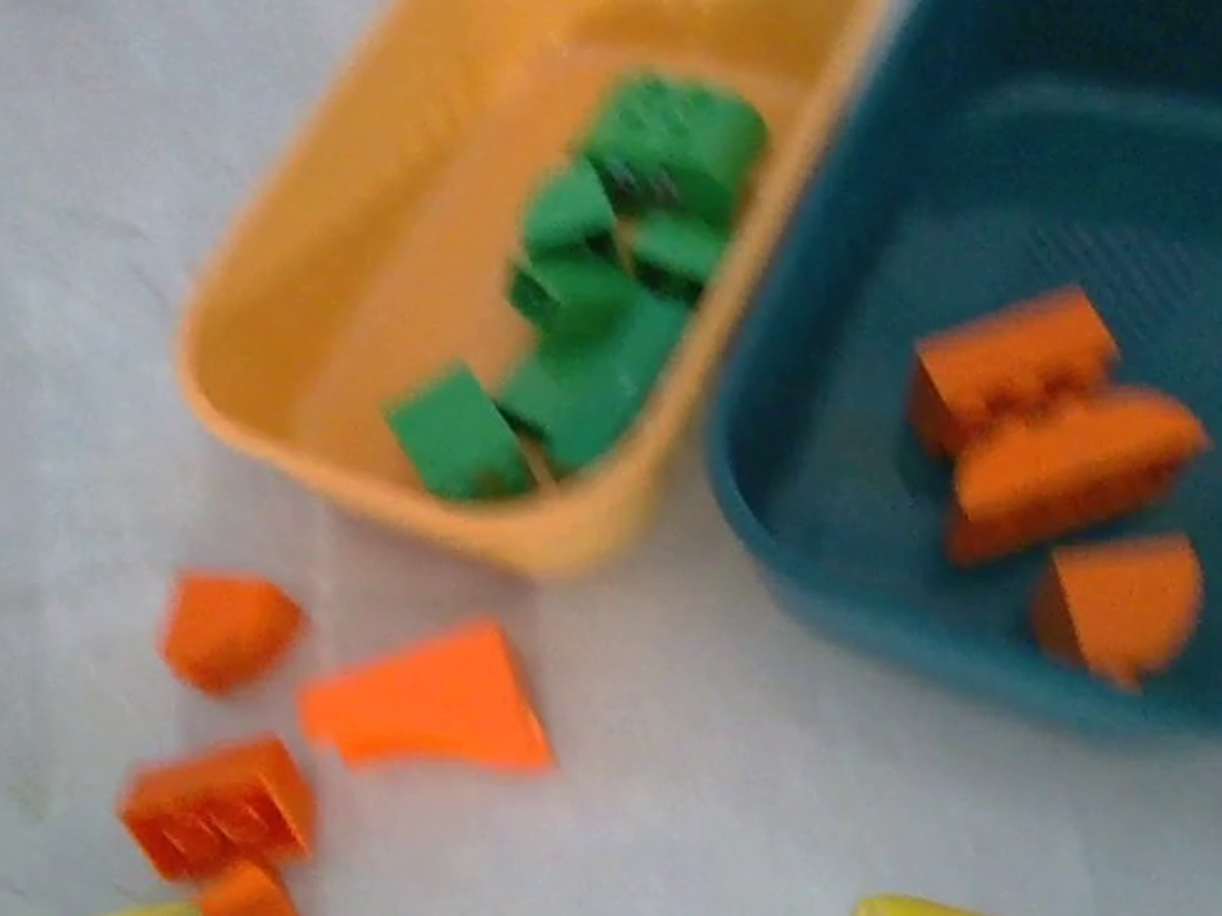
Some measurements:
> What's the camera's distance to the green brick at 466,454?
299 millimetres from the camera.
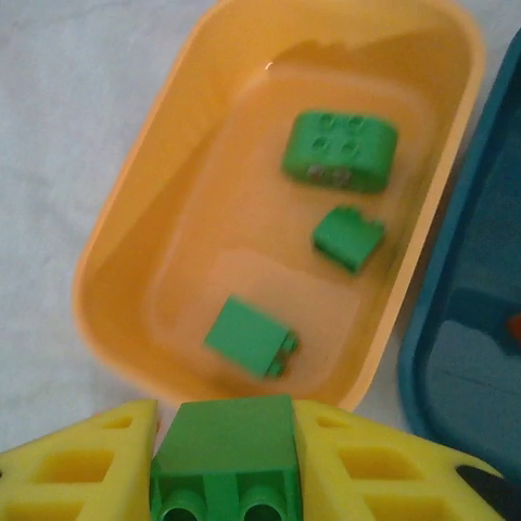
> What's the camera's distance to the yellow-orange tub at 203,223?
290 millimetres from the camera.
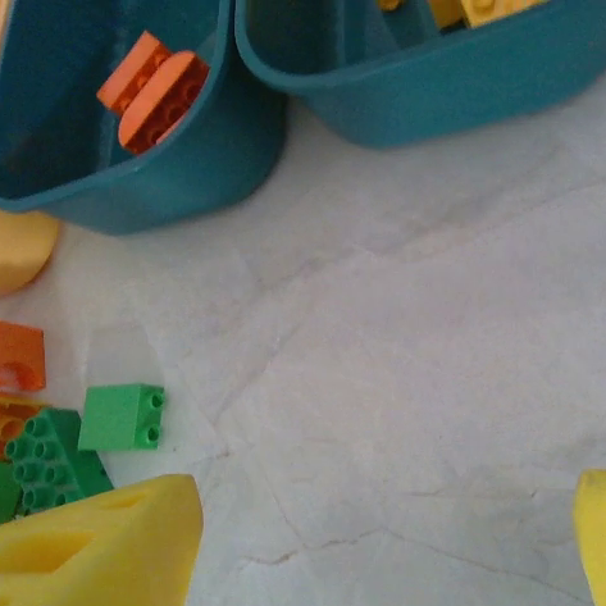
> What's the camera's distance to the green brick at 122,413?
246 millimetres from the camera.
